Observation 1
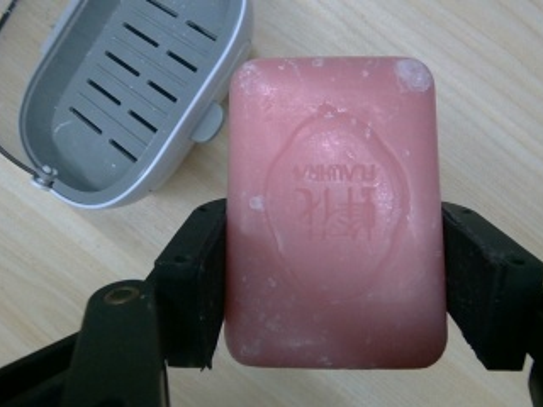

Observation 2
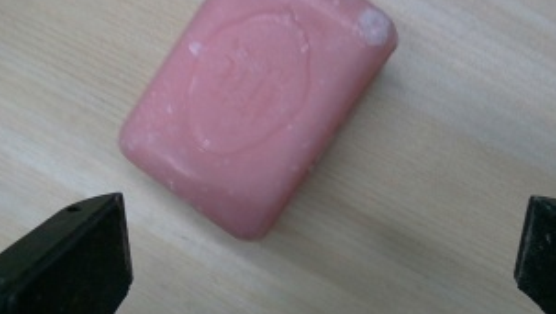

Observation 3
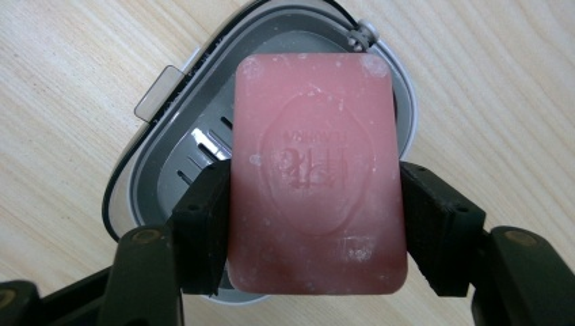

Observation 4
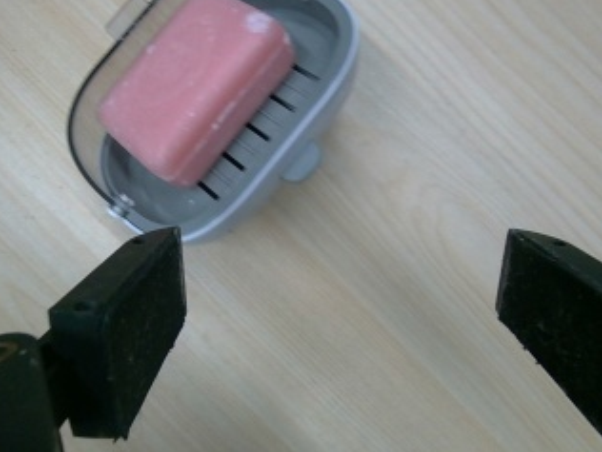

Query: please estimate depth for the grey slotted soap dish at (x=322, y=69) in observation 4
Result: 18.5 centimetres
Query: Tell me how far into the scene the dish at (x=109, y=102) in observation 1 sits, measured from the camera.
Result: 18.4 centimetres
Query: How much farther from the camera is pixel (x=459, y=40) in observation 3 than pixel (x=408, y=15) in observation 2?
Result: 2.2 centimetres
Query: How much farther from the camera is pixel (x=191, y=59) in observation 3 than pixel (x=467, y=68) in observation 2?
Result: 2.1 centimetres
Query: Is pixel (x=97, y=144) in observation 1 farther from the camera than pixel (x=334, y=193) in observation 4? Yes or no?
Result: No
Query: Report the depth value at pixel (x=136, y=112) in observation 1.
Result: 17.9 centimetres
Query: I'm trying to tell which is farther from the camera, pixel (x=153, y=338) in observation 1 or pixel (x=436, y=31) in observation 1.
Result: Pixel (x=436, y=31) in observation 1
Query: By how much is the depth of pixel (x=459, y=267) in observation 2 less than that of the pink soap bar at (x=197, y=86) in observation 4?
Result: 3.2 centimetres
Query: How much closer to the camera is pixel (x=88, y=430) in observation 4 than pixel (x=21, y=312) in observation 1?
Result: 16.0 centimetres
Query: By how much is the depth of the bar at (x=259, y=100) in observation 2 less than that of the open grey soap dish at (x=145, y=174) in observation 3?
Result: 2.2 centimetres
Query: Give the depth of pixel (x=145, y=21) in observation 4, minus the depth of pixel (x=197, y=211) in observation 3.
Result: 10.6 centimetres
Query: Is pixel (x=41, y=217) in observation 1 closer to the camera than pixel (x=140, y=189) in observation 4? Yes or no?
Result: No
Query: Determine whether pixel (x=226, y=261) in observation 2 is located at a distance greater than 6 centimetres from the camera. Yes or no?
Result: Yes
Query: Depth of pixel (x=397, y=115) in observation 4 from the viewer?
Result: 22.4 centimetres
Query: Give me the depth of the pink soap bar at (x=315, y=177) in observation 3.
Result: 8.5 centimetres
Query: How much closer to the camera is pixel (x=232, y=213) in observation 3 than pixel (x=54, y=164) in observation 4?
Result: 13.2 centimetres
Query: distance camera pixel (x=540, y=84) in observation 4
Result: 22.6 centimetres
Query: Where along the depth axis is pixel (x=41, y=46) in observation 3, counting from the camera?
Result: 14.9 centimetres
